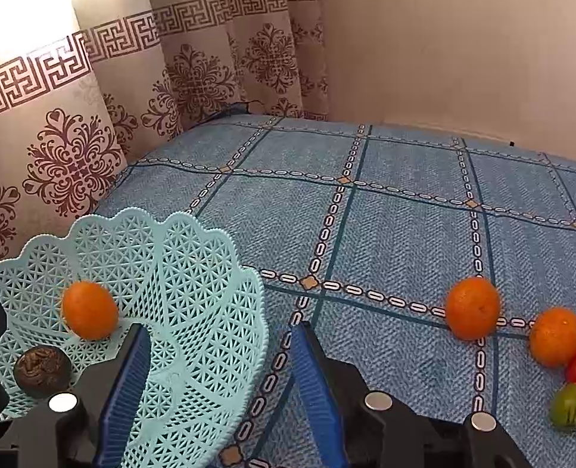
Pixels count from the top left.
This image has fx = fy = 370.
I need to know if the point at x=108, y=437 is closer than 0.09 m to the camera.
Yes
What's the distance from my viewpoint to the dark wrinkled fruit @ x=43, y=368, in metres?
Looks like 0.177 m.
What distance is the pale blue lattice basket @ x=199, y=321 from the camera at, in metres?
The pale blue lattice basket @ x=199, y=321 sits about 0.223 m away.
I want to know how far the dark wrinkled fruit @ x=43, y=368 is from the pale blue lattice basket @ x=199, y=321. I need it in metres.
Best guess: 0.106 m.
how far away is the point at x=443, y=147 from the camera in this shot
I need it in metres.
The point at x=443, y=147 sits about 0.411 m away.
